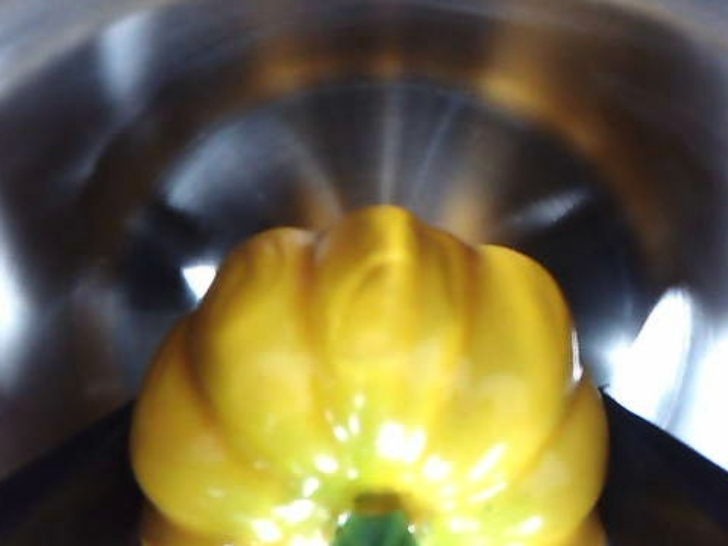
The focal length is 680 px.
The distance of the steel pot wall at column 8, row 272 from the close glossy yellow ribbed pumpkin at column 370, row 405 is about 3.2 in.
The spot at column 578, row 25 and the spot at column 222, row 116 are 2.7 in apart.
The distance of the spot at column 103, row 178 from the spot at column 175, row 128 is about 0.7 in.
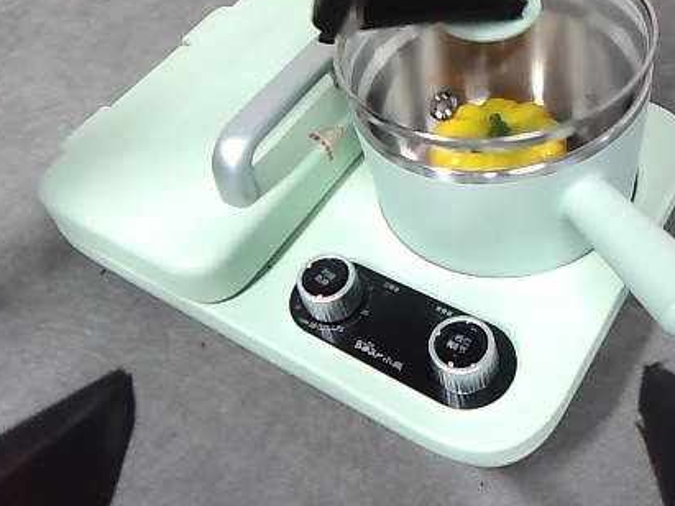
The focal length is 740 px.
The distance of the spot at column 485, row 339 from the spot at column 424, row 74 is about 6.0 in.
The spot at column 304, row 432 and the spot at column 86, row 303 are 7.7 in apart.
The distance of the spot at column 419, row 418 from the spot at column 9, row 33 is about 25.0 in.
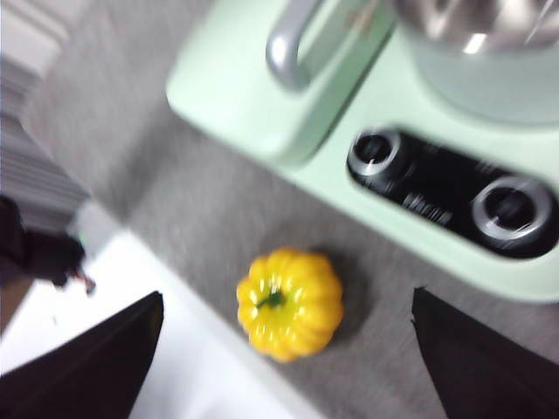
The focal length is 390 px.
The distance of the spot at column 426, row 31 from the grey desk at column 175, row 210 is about 12.7 in.
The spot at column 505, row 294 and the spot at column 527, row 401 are 6.4 in apart.
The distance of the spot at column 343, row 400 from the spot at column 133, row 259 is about 11.0 in.
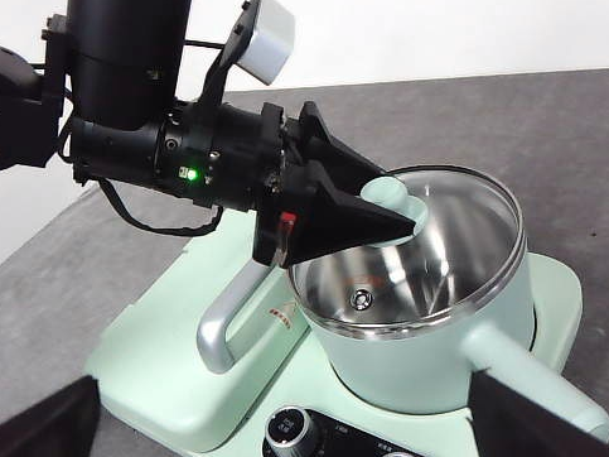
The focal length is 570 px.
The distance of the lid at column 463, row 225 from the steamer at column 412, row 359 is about 4.1 in.
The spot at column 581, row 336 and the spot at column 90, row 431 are 16.4 in apart.
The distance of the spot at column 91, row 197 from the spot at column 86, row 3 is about 28.8 in.
